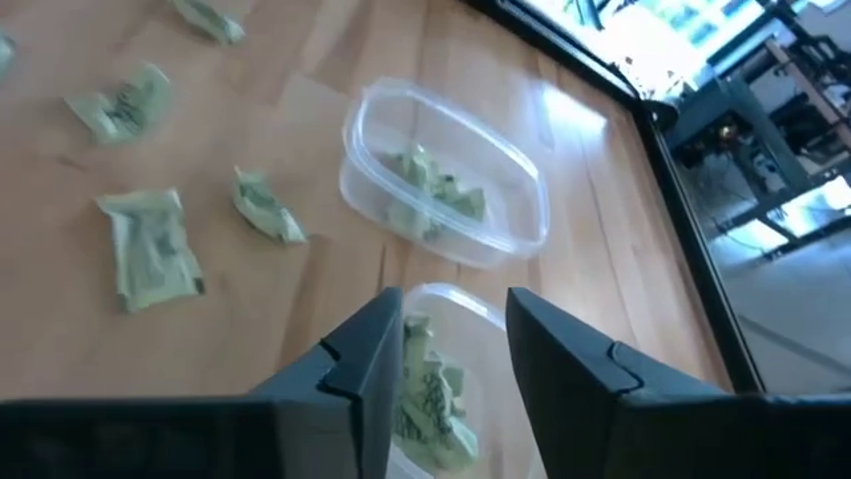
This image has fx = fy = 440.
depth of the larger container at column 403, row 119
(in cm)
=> 31.9 centimetres
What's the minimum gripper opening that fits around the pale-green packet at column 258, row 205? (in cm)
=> 1.9 centimetres
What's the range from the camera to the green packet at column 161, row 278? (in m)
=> 0.189 metres
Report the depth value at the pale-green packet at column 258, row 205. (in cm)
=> 22.9 centimetres
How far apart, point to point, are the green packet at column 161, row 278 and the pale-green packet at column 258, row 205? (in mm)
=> 60 millimetres
